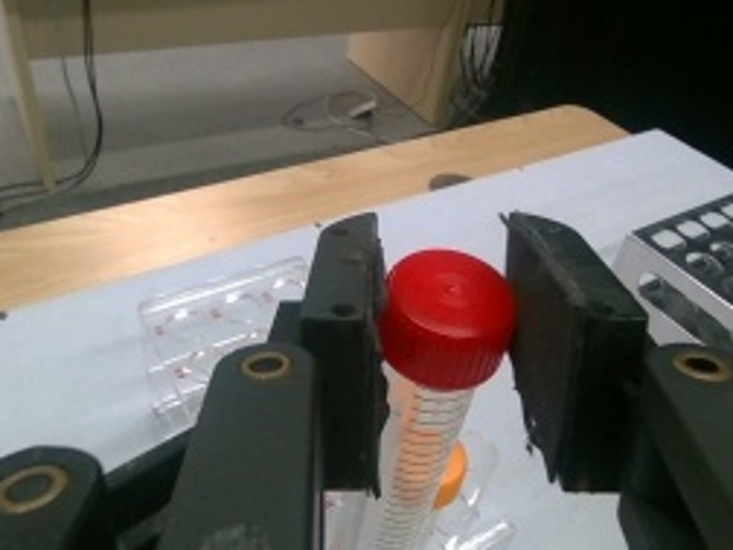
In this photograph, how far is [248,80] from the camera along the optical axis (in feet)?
7.201

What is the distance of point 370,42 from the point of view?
2286 millimetres

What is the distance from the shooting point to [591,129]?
66.3 centimetres

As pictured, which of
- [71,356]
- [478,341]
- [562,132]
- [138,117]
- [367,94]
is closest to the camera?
[478,341]

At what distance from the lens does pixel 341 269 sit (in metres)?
0.089

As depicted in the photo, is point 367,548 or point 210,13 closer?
point 367,548

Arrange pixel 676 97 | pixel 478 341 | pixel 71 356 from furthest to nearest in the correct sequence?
pixel 676 97 > pixel 71 356 > pixel 478 341

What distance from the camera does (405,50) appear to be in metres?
2.073

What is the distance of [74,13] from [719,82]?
1.286 metres

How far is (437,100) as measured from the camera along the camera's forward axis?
1.988m

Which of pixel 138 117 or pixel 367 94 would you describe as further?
pixel 367 94

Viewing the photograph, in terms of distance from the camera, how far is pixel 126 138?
1813mm

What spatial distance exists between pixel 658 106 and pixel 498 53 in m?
0.441

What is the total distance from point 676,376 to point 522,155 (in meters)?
0.557

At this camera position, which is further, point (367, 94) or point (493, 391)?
point (367, 94)

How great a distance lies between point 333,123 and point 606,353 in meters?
2.021

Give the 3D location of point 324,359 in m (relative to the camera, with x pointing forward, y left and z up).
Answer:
(0.078, 0.005, -0.010)

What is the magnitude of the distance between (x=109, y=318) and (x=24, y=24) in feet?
4.063

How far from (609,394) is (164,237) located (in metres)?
0.409

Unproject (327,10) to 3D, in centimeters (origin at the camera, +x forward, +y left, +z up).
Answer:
(162.9, 10.2, 69.0)

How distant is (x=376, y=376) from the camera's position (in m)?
0.085

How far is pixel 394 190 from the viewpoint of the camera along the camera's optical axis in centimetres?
52.7

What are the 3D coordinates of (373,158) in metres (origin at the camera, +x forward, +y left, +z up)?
(0.564, -0.007, 0.104)
